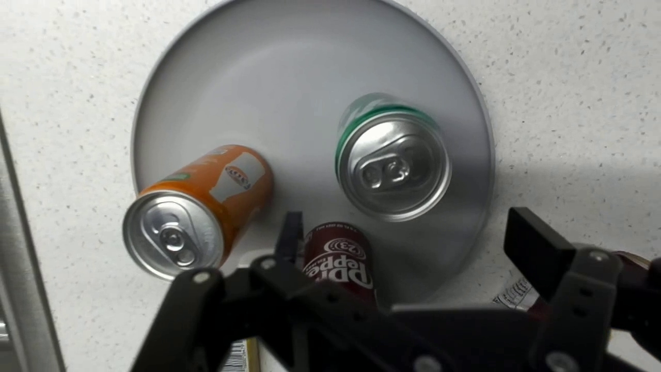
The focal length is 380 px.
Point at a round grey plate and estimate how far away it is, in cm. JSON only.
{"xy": [262, 73], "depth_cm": 26.8}
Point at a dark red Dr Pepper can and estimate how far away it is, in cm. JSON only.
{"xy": [338, 249], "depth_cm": 25.3}
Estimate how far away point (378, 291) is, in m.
0.316
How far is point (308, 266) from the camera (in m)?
0.243
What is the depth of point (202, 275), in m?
0.106
